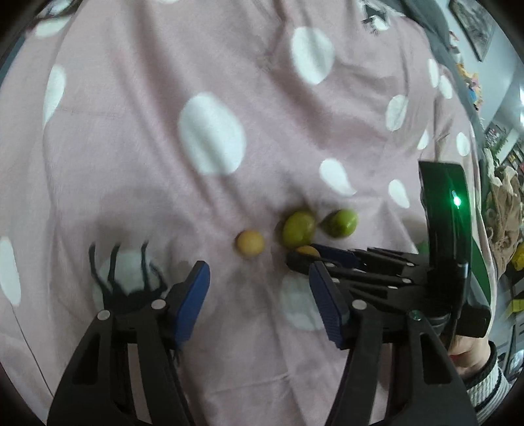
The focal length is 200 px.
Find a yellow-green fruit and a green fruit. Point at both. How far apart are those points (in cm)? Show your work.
Yellow-green fruit: pixel (250, 242), depth ≈ 18.8 cm
Green fruit: pixel (299, 229), depth ≈ 19.6 cm
Gap in the image plane ≈ 4.9 cm
Depth gap = 19.6 − 18.8 = 0.8 cm
Distance = √(gap in the image plane² + depth gap²) = √(4.9² + 0.8²) = 5.0 cm
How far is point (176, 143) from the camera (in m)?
0.149
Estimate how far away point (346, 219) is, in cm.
22.6
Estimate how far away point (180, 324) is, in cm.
7.2
